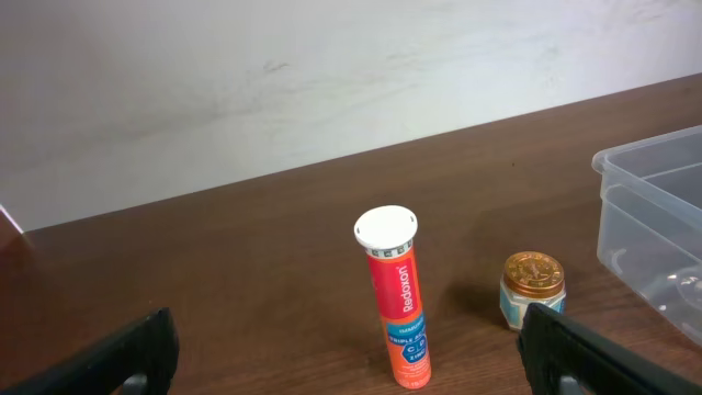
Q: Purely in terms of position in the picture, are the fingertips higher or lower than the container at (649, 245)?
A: Lower
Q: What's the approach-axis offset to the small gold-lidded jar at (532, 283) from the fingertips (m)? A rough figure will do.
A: Approximately 0.12m
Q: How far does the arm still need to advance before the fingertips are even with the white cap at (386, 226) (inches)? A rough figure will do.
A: Approximately 3in
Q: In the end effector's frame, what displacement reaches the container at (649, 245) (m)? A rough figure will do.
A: Right 0.21m, down 0.07m, forward 0.14m
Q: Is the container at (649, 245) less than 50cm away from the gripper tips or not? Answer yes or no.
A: Yes
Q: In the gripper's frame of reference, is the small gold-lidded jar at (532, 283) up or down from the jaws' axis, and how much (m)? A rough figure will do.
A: Down 0.09m
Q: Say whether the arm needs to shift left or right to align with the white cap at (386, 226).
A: Right
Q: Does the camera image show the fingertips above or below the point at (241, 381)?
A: Above
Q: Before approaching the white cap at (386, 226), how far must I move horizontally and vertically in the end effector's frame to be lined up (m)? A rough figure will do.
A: Right 0.02m, down 0.02m
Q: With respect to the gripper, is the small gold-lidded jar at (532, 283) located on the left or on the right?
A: Right
